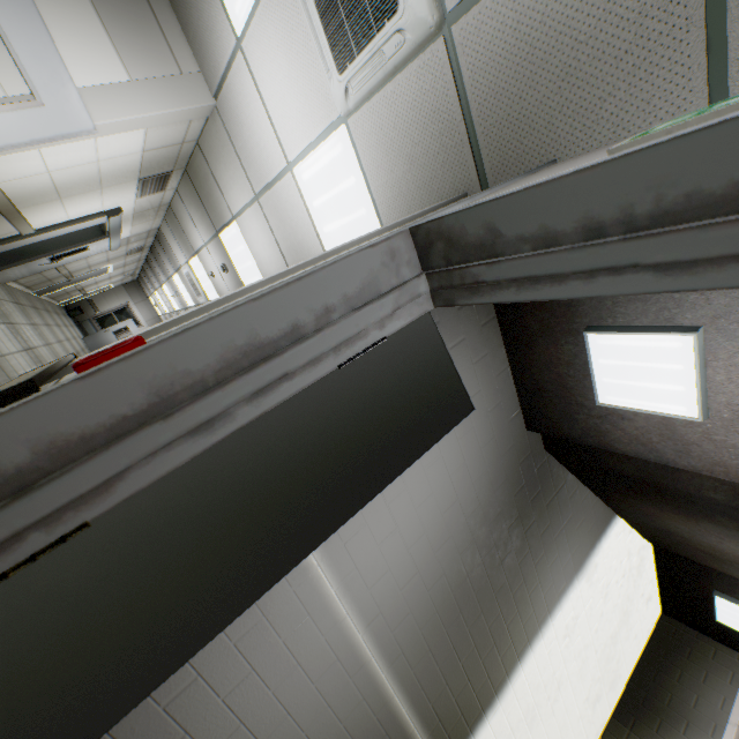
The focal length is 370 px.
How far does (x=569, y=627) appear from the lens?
3.69m

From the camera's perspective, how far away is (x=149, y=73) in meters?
3.62

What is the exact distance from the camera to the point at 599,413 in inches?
92.8

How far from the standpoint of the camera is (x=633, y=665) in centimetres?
482

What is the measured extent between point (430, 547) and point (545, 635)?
2.04 m

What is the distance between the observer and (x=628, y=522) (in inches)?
163

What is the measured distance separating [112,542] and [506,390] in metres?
2.53

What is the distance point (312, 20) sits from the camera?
2377 mm

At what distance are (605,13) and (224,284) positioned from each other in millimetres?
6816

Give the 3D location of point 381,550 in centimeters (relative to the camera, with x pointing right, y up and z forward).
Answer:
(7, -108, 220)

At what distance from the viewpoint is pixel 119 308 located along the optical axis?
18594 millimetres

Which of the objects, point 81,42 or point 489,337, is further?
point 81,42

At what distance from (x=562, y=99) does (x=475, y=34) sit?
1.82 ft

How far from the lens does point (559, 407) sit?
257 cm

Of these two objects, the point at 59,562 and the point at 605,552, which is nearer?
the point at 59,562

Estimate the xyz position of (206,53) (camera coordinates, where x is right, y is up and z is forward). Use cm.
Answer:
(-160, 308, 361)

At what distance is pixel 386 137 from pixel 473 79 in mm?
735

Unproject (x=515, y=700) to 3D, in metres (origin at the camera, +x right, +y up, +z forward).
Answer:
(1.28, -2.89, 3.23)

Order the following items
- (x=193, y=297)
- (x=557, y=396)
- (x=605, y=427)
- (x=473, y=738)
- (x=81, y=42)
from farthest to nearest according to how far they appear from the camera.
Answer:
(x=193, y=297) → (x=81, y=42) → (x=473, y=738) → (x=557, y=396) → (x=605, y=427)

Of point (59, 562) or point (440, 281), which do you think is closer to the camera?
point (59, 562)

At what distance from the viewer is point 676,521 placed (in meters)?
3.14

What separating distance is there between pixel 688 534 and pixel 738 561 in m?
0.54

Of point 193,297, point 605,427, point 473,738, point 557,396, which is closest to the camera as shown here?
point 605,427
